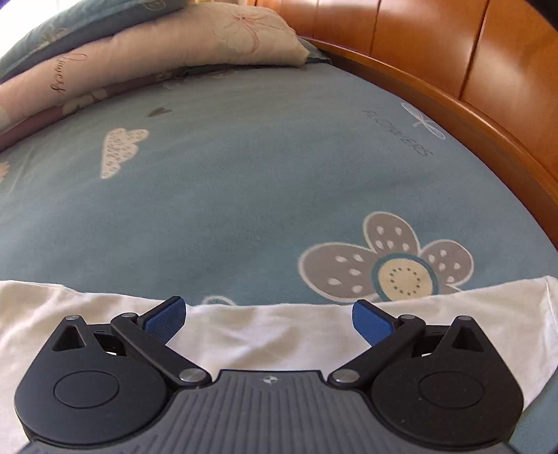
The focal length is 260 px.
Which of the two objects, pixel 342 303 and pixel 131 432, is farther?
pixel 342 303

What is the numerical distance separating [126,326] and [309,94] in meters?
0.450

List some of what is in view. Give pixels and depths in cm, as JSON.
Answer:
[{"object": "white sleeve", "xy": [279, 335], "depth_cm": 15.1}, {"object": "sheet", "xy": [244, 192], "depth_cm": 23.5}]

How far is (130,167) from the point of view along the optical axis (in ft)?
0.861

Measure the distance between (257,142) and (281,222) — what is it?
5.00 inches

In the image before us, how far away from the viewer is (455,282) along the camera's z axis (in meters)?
0.175

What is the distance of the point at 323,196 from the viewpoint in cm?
23.6

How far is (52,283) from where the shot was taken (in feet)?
0.541

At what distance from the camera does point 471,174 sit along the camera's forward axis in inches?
10.85

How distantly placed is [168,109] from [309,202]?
0.991ft

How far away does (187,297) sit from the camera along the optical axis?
0.556 ft

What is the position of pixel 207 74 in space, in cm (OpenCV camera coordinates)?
(-14.1, -37.3, 49.2)

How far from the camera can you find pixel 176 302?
0.381ft

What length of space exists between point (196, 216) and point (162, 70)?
1.537 ft

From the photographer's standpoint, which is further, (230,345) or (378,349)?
(230,345)

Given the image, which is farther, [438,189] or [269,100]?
[269,100]

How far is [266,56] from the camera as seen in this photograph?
49.4 cm

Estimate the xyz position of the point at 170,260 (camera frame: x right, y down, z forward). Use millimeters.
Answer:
(-76, 16, 187)
